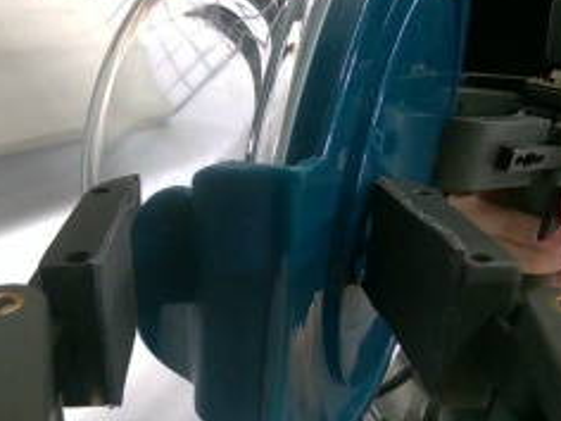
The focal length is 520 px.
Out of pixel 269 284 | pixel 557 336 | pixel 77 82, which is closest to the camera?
pixel 557 336

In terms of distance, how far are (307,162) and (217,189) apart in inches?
0.66

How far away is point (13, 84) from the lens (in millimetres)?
311

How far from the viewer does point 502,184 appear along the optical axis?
0.19 metres

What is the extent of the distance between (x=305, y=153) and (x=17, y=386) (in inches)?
2.46

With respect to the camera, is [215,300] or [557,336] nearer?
[557,336]

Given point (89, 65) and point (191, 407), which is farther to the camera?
point (89, 65)

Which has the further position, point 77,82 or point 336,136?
point 77,82

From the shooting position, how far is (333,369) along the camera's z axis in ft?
0.42

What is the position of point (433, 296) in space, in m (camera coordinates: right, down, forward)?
(0.025, 0.014, 0.089)

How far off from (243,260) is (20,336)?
0.136 ft

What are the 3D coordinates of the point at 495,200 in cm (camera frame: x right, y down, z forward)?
(10.2, -0.4, 26.0)

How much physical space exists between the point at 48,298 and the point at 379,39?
0.260 feet

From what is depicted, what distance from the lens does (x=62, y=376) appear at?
7.6cm

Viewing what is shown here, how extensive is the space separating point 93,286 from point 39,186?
26.0cm

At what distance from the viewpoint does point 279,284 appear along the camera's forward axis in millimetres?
94

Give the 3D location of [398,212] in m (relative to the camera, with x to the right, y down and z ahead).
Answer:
(0.022, 0.001, 0.103)

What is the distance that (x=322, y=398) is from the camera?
0.411 feet

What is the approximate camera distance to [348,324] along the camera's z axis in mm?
128

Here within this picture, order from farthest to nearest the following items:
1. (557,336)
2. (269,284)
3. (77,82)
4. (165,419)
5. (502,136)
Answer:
(77,82) → (165,419) → (502,136) → (269,284) → (557,336)

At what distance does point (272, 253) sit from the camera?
0.09 metres

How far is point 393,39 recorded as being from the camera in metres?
0.12

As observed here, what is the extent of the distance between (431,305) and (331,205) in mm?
27
